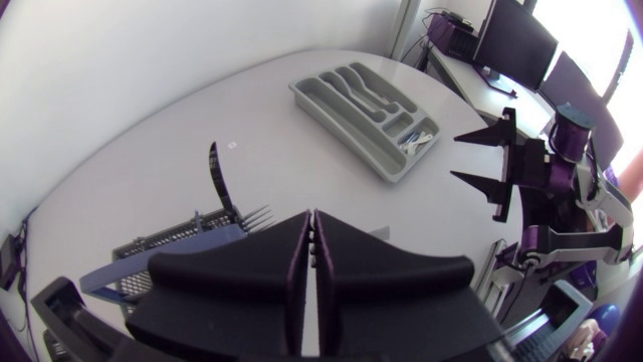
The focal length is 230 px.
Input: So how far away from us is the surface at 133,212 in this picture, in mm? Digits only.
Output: 369
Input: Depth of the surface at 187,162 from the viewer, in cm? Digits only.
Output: 46.0
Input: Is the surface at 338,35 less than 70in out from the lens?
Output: Yes.
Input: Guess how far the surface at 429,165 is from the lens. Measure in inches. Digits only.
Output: 20.9
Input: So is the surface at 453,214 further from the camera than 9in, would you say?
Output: Yes.
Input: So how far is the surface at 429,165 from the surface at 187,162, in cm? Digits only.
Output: 58.7
